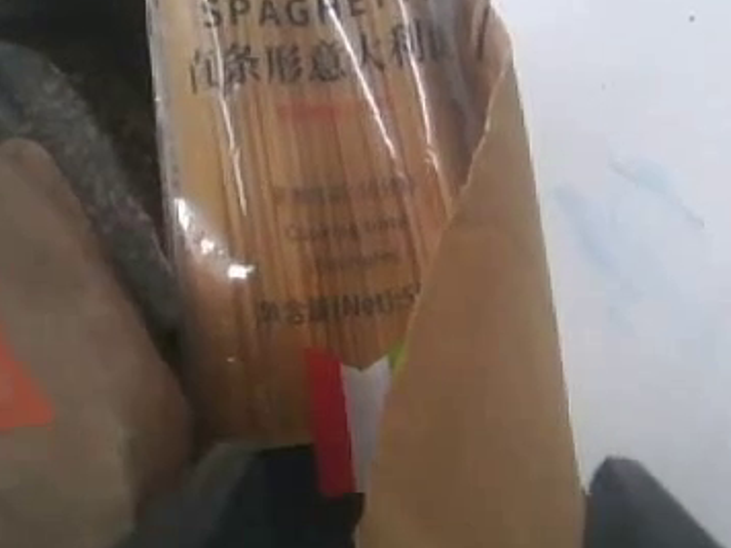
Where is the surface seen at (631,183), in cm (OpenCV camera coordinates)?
(12.6, -4.3, 47.4)

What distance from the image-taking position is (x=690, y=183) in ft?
1.548

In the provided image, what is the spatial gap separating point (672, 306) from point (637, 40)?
144 millimetres

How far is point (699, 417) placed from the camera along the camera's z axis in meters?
0.429

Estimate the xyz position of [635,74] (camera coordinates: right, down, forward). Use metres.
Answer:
(0.134, -0.099, 0.497)

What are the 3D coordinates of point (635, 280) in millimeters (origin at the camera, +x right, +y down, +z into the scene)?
(123, 3, 456)

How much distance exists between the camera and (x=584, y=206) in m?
0.472

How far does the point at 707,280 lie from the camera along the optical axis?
0.453 m

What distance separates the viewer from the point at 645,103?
49.0 cm

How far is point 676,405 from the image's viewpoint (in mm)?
432

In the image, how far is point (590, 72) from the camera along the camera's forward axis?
0.499 m

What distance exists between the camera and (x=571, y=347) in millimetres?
445

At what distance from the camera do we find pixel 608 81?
49.6cm
